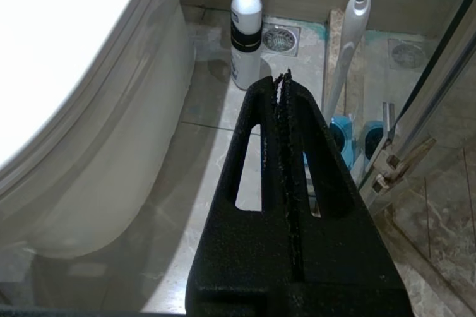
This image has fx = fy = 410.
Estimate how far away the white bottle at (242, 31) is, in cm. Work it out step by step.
Real size ≈ 6.0 cm
Edges: (231, 31), (261, 32)
Size in the image = sqrt((261 - 231)^2 + (32 - 31)^2) = 30 px
Depth = focal length * real size / size in the image = 410 * 6.0 / 30 = 82.0 cm
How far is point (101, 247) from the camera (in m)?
0.72
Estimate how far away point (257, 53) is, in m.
0.84
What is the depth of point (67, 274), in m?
0.70
